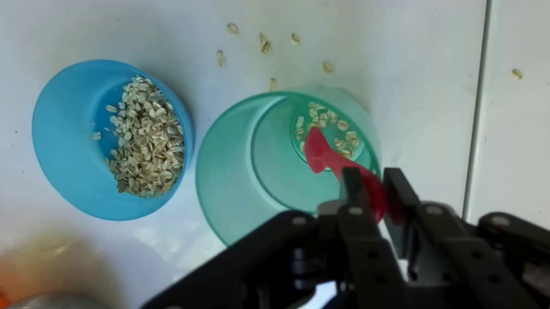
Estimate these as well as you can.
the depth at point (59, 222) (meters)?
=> Somewhere near 0.379 meters.
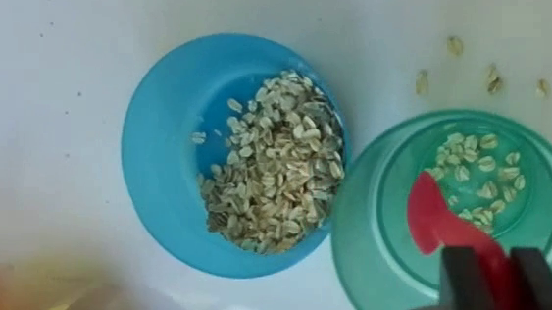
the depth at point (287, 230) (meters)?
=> Somewhere near 0.371 meters.
